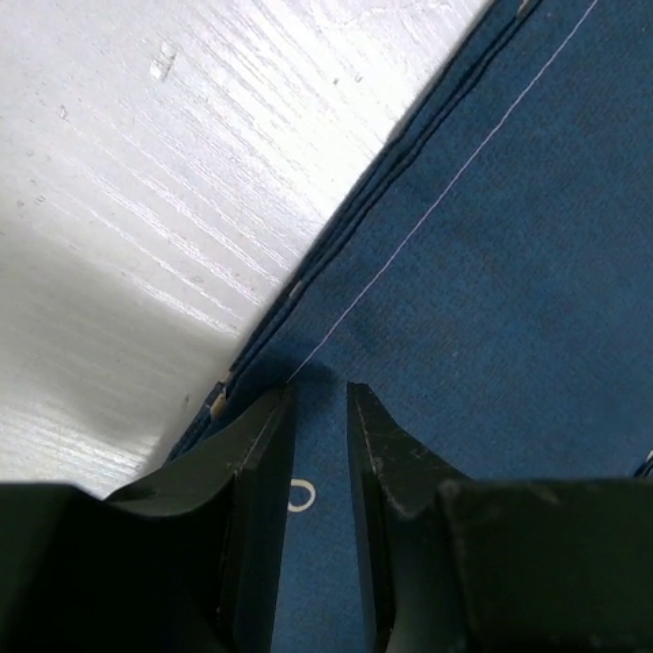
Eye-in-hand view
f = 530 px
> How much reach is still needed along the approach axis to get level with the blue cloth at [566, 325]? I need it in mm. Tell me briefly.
Looks like 31 millimeters.
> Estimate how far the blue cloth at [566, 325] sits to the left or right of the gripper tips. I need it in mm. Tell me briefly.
Something like 82 millimeters right.
